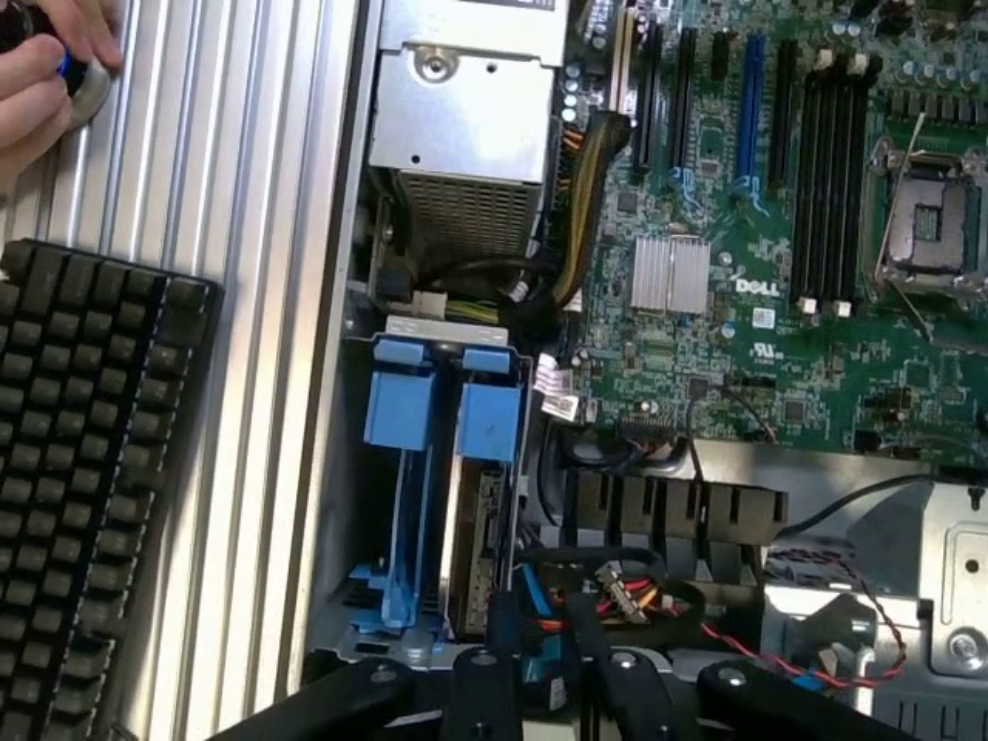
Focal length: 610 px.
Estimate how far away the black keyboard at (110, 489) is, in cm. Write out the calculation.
Real size: about 22.8 cm
Edges: (110, 260), (110, 664)
Size in pixels = 664 - 260 = 404 px
Depth = focal length * real size / size in pixels = 610 * 22.8 / 404 = 34.4 cm
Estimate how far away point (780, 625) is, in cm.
26.9
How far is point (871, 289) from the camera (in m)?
0.358
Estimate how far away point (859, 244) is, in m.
0.357
